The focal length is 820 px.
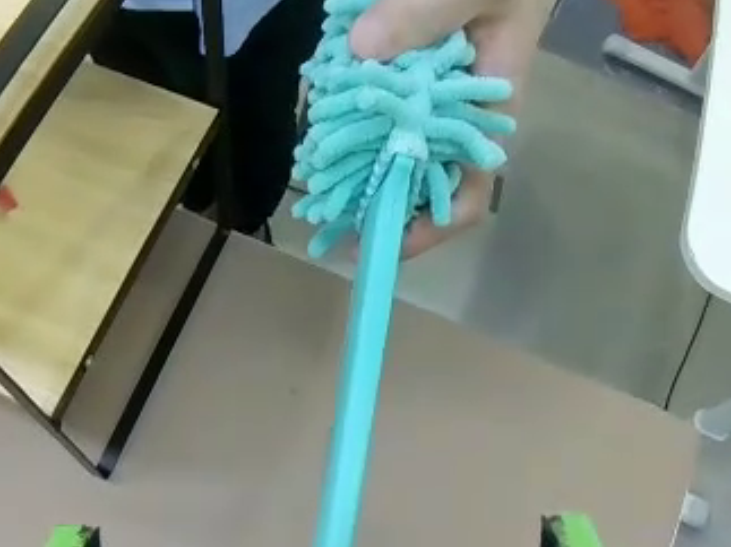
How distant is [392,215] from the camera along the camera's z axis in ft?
0.912

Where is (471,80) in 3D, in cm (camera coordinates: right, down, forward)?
(3.8, -6.8, 28.2)

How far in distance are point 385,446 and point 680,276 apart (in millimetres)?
1321

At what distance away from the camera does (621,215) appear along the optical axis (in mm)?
1725

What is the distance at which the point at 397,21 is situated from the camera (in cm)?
27.0

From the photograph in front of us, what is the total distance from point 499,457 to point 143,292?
280 millimetres

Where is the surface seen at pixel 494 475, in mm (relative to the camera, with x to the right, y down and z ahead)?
(92, 141, 558)

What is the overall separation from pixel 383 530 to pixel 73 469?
0.704 feet

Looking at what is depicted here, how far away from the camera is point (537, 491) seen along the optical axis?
0.557 meters

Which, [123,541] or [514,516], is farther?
[514,516]

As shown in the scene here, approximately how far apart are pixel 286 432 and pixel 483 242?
1153 millimetres

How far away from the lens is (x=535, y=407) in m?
0.581

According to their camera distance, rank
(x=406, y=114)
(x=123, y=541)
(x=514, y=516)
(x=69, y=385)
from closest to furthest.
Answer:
(x=406, y=114) → (x=69, y=385) → (x=123, y=541) → (x=514, y=516)

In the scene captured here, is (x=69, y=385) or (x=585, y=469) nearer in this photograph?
(x=69, y=385)

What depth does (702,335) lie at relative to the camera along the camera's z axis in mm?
1639

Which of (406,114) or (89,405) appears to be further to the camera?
(89,405)

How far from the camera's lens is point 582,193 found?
5.679 feet

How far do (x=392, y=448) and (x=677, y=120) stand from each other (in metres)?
1.574

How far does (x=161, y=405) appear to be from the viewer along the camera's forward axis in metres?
0.543

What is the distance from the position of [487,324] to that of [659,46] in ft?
2.908

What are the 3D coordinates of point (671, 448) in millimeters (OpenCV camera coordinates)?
(235, 131, 583)

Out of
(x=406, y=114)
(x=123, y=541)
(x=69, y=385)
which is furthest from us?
(x=123, y=541)

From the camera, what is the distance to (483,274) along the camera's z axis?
63.80 inches
